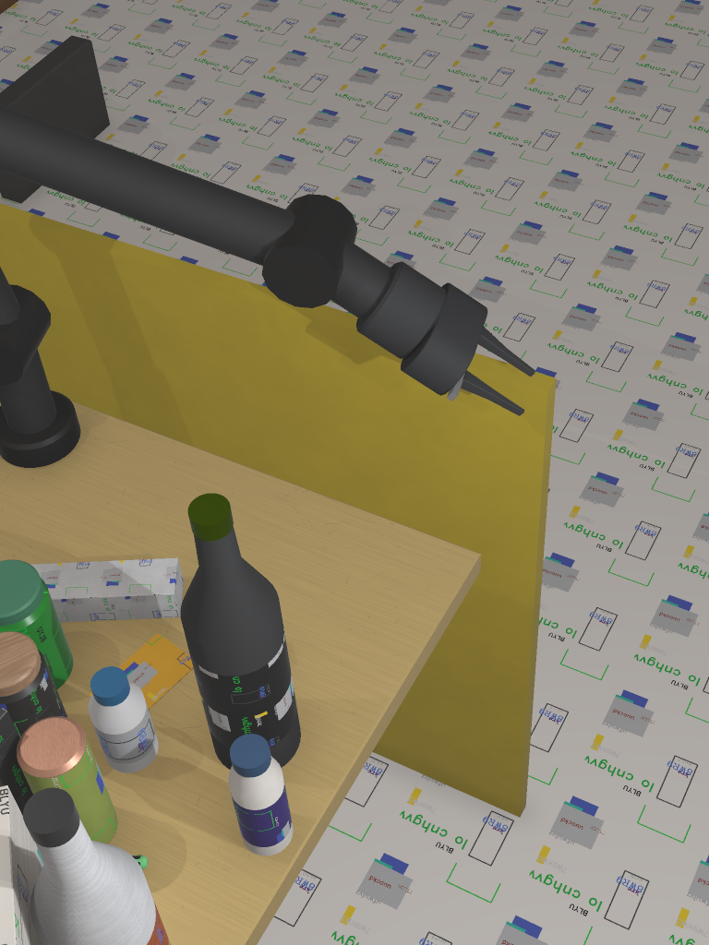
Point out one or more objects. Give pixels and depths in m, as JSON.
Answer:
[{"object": "can", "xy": [69, 770], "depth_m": 1.007}]

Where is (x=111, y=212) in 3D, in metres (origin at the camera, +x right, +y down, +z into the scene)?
(-0.522, -0.558, 2.902)

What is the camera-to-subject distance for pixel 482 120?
3.055 meters

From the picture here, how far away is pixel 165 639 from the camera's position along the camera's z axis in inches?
48.89

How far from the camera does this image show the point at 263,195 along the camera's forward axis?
2.912m

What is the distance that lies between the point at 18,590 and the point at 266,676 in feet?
0.777

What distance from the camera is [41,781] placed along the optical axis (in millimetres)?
1008

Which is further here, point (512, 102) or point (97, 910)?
point (512, 102)

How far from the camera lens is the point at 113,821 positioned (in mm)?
1099

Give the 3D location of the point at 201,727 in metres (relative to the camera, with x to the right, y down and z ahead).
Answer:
(-0.133, 0.222, 1.176)

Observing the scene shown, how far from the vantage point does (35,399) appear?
1.356 m

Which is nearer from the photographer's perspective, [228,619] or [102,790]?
[228,619]

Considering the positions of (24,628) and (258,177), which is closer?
(24,628)

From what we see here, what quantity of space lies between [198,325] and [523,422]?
384 mm

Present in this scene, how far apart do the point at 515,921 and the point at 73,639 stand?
84.2cm

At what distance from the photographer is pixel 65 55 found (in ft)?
9.595

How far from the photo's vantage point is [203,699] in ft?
3.564

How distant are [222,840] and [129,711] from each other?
13.0 centimetres
